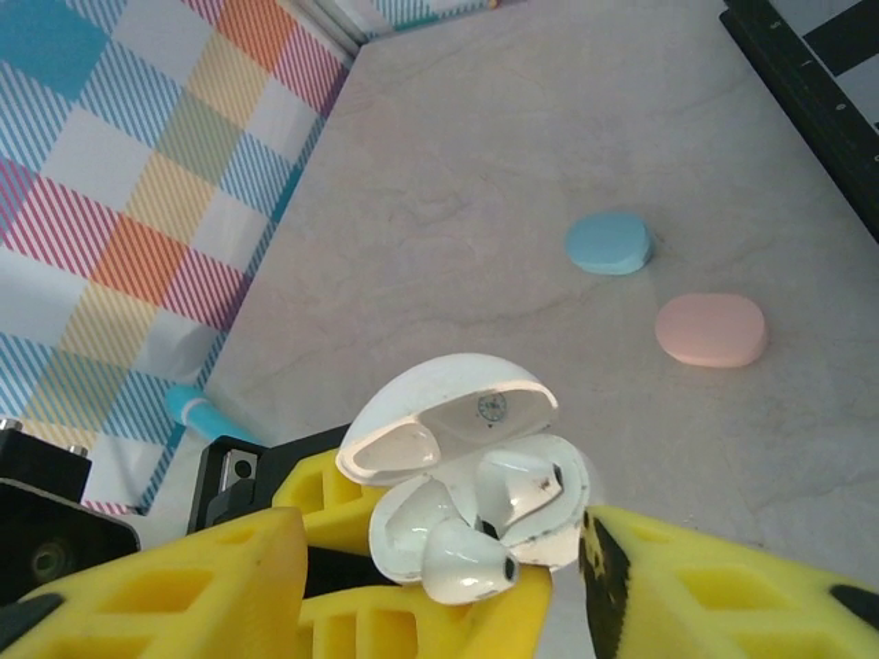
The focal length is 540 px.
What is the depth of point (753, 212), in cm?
34.1
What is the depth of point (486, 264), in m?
0.467
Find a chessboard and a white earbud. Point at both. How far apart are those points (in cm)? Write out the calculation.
Chessboard: at (813, 48), depth ≈ 31.0 cm
White earbud: at (469, 566), depth ≈ 9.2 cm
Difference across the image ≈ 29.6 cm
Depth difference = 31.0 - 9.2 = 21.8 cm
Total distance = √(difference across the image² + depth difference²) = √(29.6² + 21.8²) = 36.8 cm
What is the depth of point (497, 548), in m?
0.094
